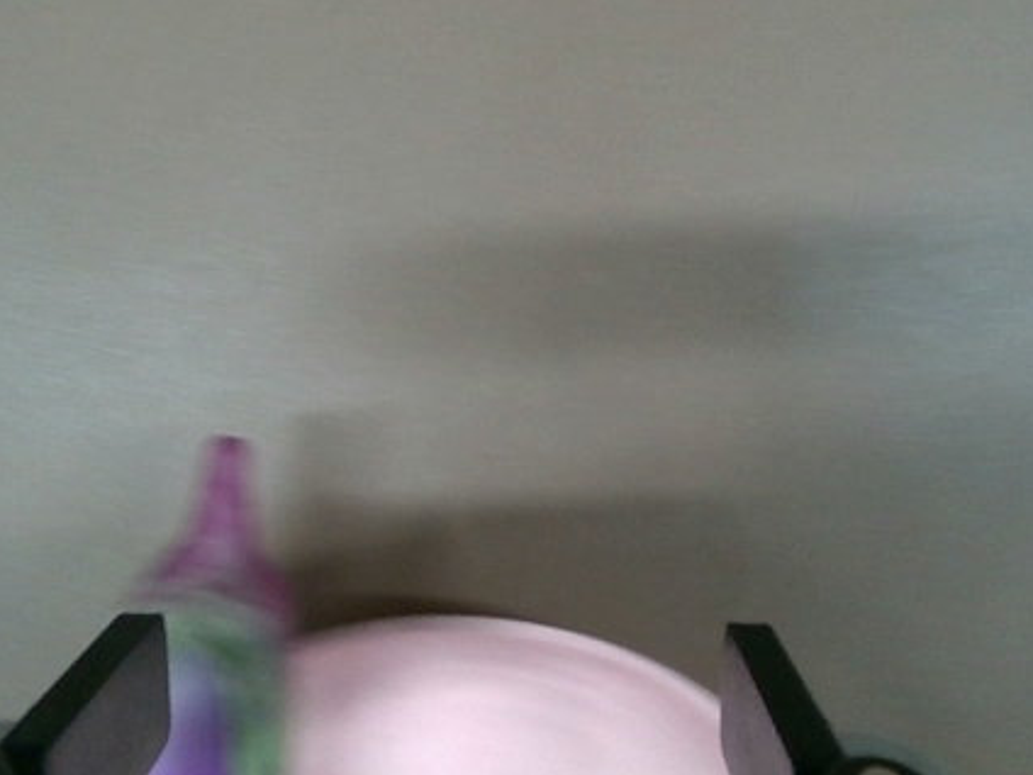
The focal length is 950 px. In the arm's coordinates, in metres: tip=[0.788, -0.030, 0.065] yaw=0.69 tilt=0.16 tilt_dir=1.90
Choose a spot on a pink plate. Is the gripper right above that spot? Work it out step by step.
Pink plate: pixel (468, 754)
Spot straight below the gripper: (450, 613)
Error right in the picture ≈ 0.004 m
Error up in the picture ≈ -0.038 m
Picture right, in the arm's axes = (cos(yaw), sin(yaw)) = (cos(0.69), sin(0.69)) = (0.771, 0.637)
Picture up, in the arm's axes = (-sin(yaw), cos(yaw)) = (-0.637, 0.771)
Move = error right × picture right + error up × picture up = 0.004 × (0.771, 0.637) + (-0.038) × (-0.637, 0.771) = (0.027, -0.027) m
Goal = tip + move = (0.788, -0.030) + (0.027, -0.027) = (0.815, -0.057) m
Length of the move = √(0.027² + (-0.027)²) = 0.038 m
Lined up (within 0.02 m)? 0.038 ≥ 0.02, so no
